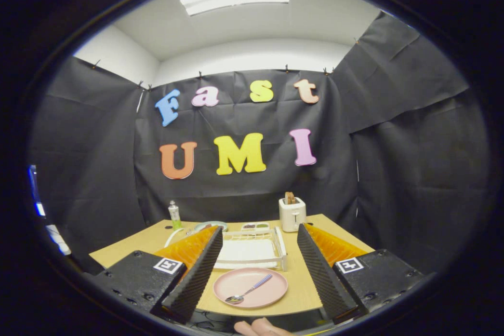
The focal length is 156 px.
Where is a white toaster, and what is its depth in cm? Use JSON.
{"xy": [291, 214], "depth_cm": 72.8}
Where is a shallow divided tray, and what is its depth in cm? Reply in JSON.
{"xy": [256, 226], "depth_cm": 83.5}
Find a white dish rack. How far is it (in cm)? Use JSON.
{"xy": [252, 251], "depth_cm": 52.9}
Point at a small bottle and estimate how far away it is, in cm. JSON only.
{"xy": [174, 215], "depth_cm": 75.4}
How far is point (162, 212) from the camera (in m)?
1.008
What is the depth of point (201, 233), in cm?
12.0
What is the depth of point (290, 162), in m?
1.104
